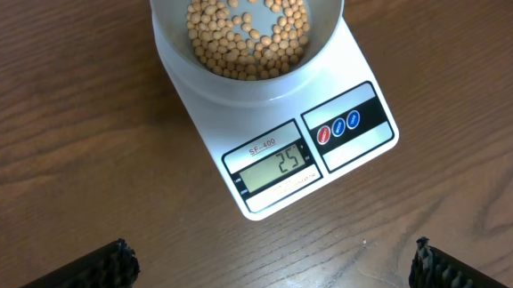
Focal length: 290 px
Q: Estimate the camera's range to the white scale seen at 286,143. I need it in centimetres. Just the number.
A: 23.7
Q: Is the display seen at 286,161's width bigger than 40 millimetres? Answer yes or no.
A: no
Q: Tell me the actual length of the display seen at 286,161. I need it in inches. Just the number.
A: 2.0
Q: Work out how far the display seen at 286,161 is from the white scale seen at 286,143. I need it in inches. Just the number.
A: 0.6
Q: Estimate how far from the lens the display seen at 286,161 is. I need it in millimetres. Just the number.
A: 238
